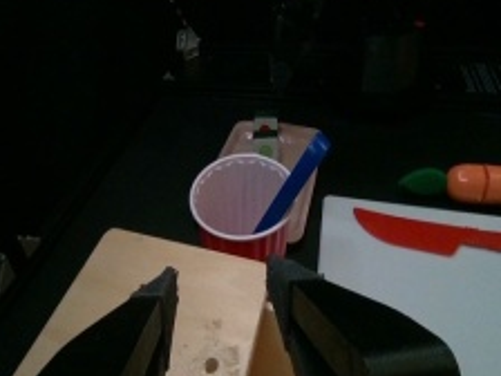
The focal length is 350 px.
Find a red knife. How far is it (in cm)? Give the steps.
Position in the image: (403, 231)
Edges: (423, 249), (428, 222)
Size in pixels = √((428 - 423)² + (249 - 222)²) = 27 px
Physical size ≈ 2.9 cm
Distance from the camera = focal length · physical size / size in pixels = 350 · 2.9 / 27 = 37.6 cm
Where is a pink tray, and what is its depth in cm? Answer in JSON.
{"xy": [294, 139], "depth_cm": 51.6}
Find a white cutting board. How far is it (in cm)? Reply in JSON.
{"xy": [457, 298], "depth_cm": 32.2}
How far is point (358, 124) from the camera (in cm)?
52.3
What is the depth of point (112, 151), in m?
0.53
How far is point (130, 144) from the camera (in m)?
0.56
